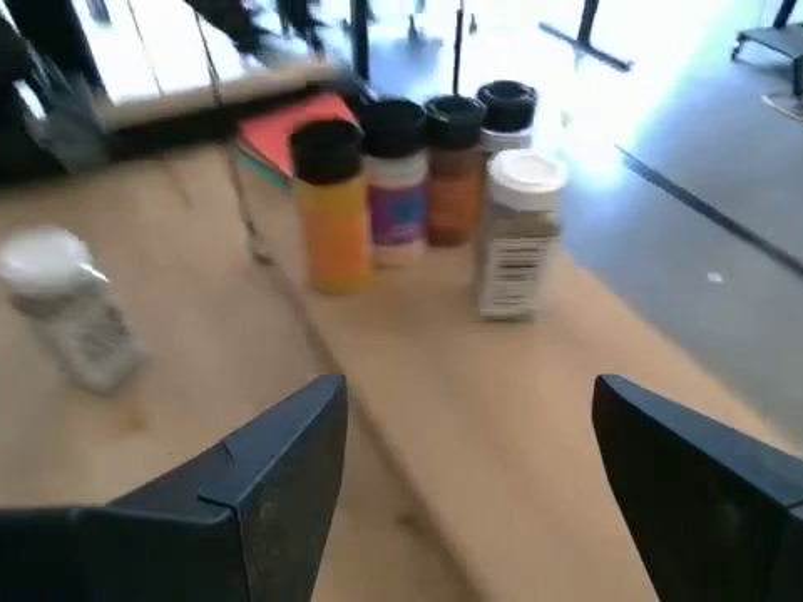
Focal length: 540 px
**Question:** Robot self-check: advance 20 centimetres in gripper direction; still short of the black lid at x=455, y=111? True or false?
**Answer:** true

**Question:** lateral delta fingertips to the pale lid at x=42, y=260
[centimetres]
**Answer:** 22.8 centimetres left

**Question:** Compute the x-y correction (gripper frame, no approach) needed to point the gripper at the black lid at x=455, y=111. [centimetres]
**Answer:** 1.0 centimetres right; 5.0 centimetres up

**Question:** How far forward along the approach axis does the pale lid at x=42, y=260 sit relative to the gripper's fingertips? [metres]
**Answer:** 0.199 metres

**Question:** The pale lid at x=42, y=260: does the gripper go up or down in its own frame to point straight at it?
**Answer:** down

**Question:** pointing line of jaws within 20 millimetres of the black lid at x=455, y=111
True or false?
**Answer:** false

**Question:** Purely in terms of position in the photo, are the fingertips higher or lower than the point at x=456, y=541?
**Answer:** higher

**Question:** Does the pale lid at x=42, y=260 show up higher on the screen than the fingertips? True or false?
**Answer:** true

